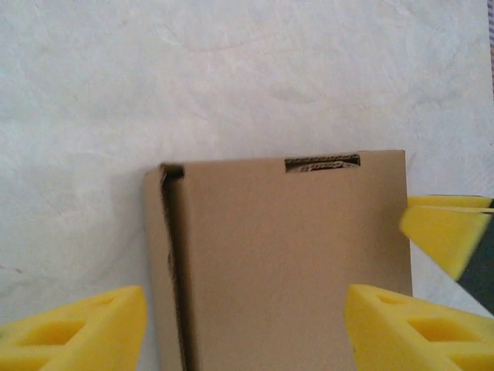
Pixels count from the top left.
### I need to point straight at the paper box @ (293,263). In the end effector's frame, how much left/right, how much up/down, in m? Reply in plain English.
The sideways and vertical offset from the gripper's axis to the paper box @ (293,263) is 0.02 meters to the right and 0.03 meters down.

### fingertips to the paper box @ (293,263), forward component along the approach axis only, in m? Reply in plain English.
The fingertips would draw even with the paper box @ (293,263) after a forward move of 0.05 meters.

